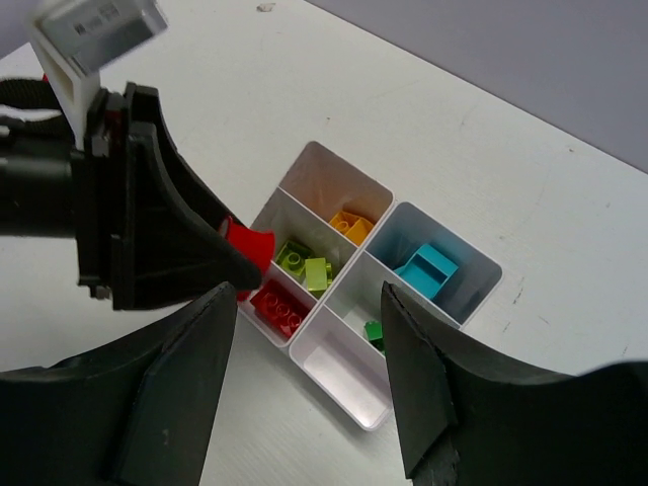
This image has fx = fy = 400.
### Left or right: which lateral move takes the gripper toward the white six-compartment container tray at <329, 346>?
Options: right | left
right

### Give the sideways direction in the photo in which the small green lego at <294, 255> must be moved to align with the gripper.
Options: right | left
right

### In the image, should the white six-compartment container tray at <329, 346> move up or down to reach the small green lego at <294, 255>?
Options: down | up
up

